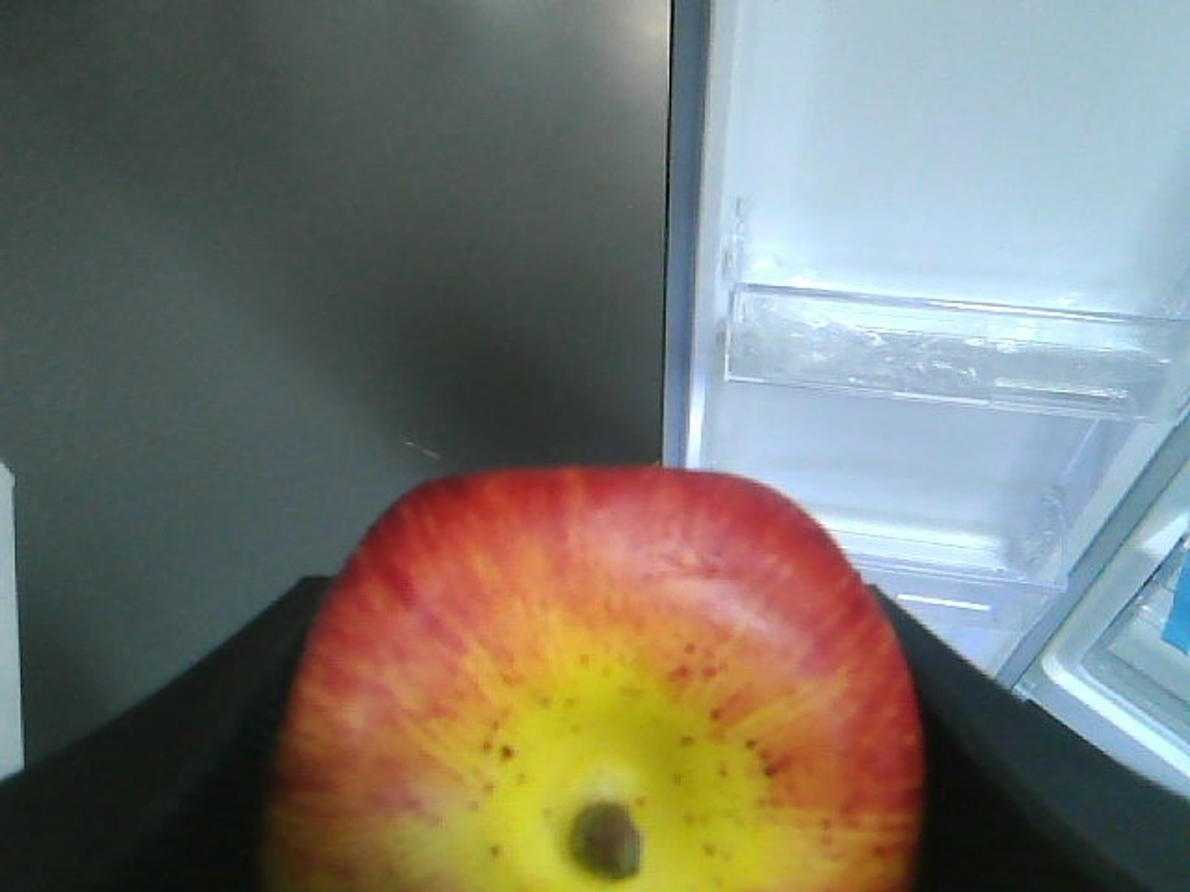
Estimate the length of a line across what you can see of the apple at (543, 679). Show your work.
Physical size ≈ 6.0 cm
Edges: (294, 679), (910, 679)
Size in pixels = 910 - 294 = 616 px
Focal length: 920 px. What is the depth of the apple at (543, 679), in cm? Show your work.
Distance = focal length · physical size / size in pixels = 920 · 6.0 / 616 = 9.0 cm
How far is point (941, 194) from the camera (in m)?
0.529
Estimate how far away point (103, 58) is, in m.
2.175
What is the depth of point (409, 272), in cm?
166.0
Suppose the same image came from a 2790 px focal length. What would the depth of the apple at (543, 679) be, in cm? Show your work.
Distance = focal length · physical size / size in pixels = 2790 · 6.0 / 616 = 27.2 cm
